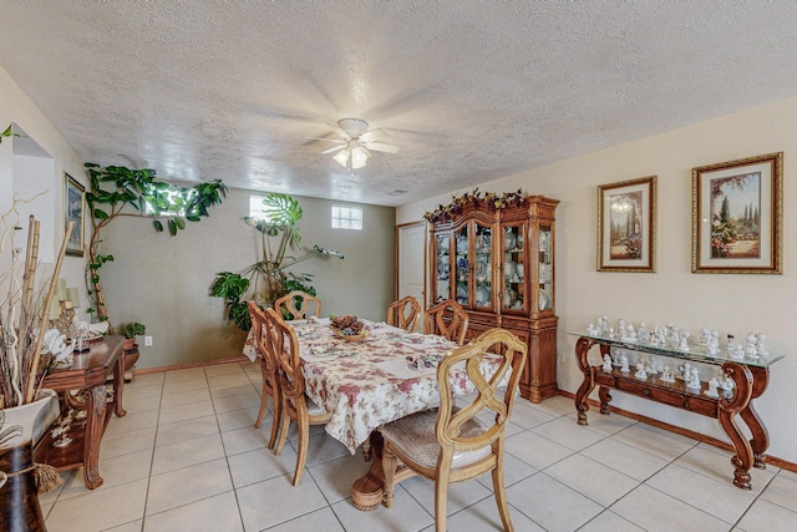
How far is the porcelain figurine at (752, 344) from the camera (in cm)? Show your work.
Opposite edges: (751, 332), (753, 360)
True size ~ 17.5 cm
Size in the image = sqrt((753 - 751)**2 + (360 - 332)**2) = 28 px
Focal length ~ 360 px
Depth = focal length * true size / size in the image = 360 * 17.5 / 28 = 225.0 cm
